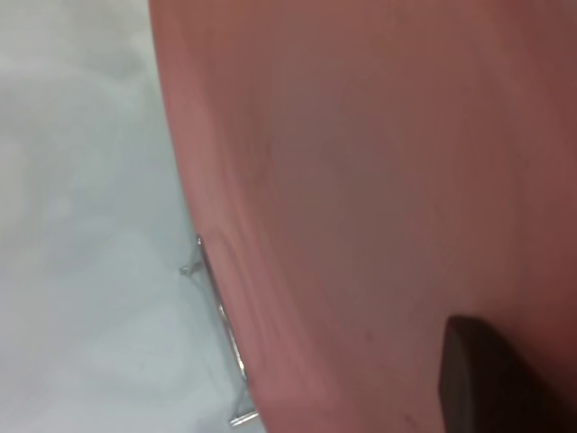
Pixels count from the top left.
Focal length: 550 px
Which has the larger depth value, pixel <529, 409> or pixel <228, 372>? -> Pixel <228, 372>
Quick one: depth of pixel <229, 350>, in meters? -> Roughly 0.304 m
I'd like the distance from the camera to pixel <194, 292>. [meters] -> Roughly 0.313 m
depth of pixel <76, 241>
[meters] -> Roughly 0.313 m
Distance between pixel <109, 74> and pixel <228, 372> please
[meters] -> Roughly 0.200 m
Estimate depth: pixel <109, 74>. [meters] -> Roughly 0.351 m
